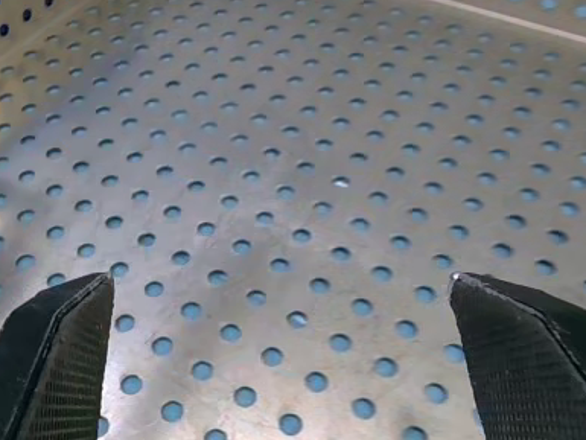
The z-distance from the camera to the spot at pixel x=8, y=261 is 20.2 centimetres.
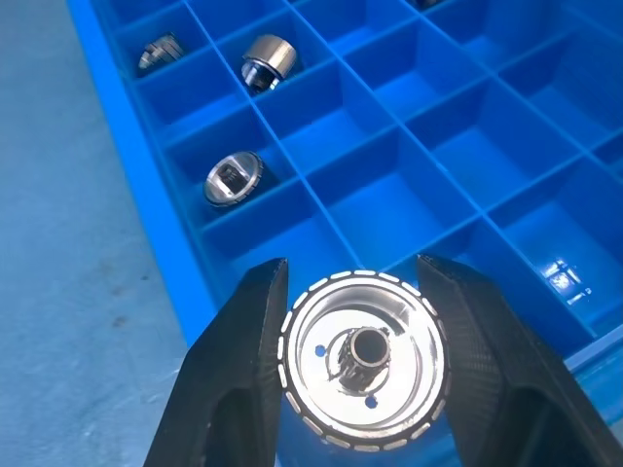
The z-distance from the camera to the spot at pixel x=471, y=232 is 15.5 centimetres.
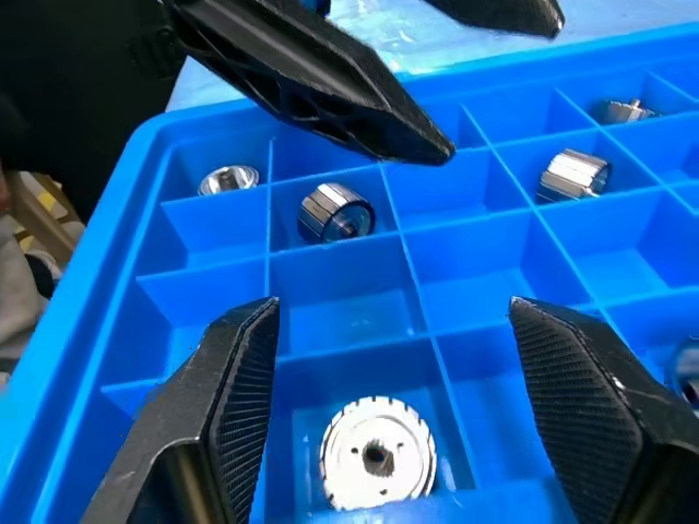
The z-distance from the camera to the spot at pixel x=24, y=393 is 11.5 centimetres.
